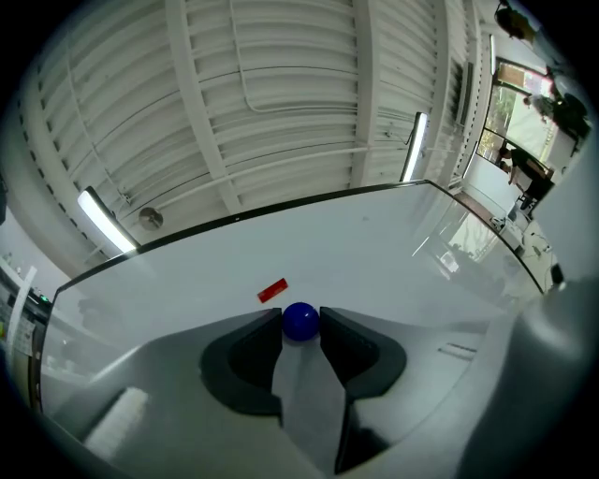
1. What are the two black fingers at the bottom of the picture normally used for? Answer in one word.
Gripping
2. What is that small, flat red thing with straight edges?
It is a small red rectangular piece lying on the white surface.
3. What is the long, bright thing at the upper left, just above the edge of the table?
A ceiling light
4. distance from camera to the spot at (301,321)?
9.1 cm
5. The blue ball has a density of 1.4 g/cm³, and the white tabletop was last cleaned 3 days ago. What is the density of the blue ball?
The blue ball has a density of 1.4 g/cm³.
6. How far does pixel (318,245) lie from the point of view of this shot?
15.4 cm
